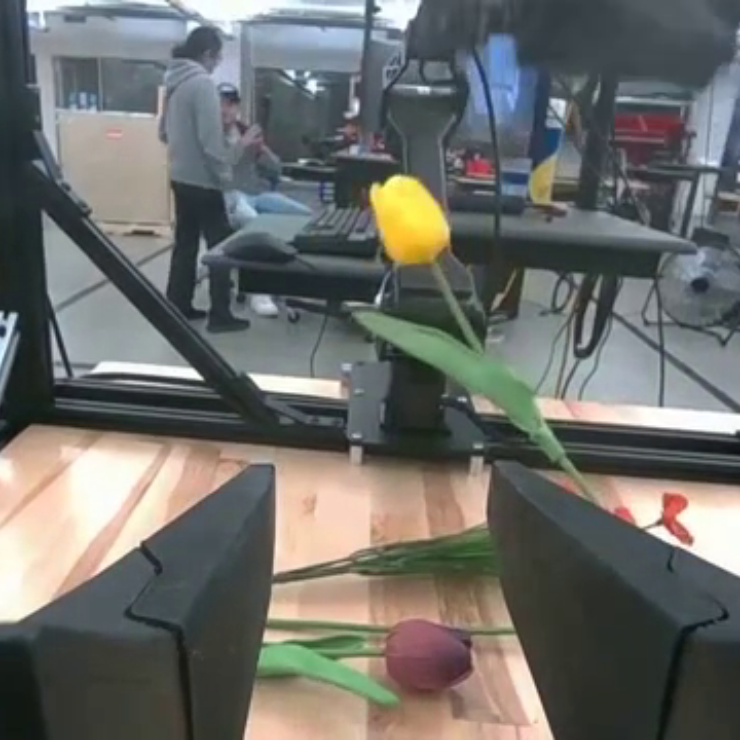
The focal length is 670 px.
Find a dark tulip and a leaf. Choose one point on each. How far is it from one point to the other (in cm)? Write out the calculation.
Dark tulip: pixel (426, 650), depth: about 34.5 cm
Leaf: pixel (288, 660), depth: about 34.7 cm
Offset across the image: about 7.2 cm
Depth offset = 34.7 - 34.5 = 0.2 cm
Straight-line distance = sqrt(offset across the image^2 + depth offset^2) = sqrt(7.2^2 + 0.2^2) = 7.2 cm
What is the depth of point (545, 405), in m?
0.729
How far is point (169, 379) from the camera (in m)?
0.709
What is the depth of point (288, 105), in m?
4.258
